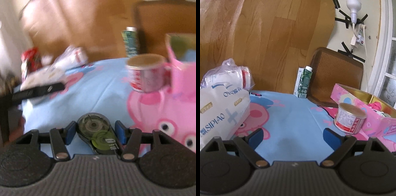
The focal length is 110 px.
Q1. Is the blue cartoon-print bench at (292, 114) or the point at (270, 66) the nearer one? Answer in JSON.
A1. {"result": "blue cartoon-print bench at (292, 114)"}

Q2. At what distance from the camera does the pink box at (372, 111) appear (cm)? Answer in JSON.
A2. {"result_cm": 26}

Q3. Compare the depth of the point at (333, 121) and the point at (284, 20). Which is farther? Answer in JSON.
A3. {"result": "point at (284, 20)"}

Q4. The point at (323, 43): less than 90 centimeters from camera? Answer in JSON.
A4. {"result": true}

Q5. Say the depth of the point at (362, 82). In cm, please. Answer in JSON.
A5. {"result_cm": 65}

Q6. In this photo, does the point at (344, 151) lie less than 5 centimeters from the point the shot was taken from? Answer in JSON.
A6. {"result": false}

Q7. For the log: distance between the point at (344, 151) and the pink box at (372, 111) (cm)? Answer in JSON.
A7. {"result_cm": 26}

